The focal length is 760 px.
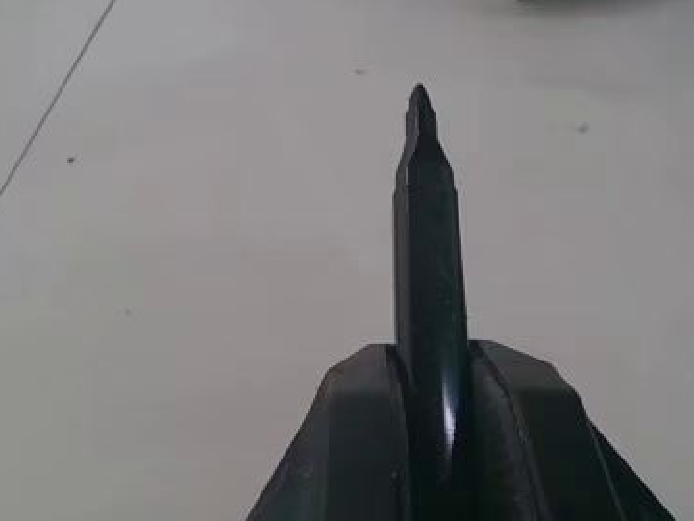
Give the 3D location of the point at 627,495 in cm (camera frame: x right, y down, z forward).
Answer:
(2.5, 2.1, 6.5)

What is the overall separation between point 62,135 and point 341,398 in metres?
0.245

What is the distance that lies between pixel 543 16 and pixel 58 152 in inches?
7.25

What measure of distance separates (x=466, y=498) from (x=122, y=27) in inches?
11.31

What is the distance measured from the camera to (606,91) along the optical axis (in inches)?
9.99

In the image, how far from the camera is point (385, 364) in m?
0.087

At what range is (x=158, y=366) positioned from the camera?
22.5 cm

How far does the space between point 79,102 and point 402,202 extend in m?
0.226

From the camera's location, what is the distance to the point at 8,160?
0.938 feet

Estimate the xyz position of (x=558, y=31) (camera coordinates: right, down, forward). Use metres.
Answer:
(0.075, -0.081, 0.273)

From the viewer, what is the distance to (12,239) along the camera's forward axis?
26.5cm

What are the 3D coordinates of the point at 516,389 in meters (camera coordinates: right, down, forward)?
(0.017, 0.013, 0.076)

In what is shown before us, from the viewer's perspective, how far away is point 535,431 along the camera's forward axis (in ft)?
0.228

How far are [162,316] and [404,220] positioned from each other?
0.484 ft

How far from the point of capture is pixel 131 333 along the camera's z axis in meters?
0.234

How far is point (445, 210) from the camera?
10.3cm

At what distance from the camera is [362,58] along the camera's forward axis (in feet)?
0.927
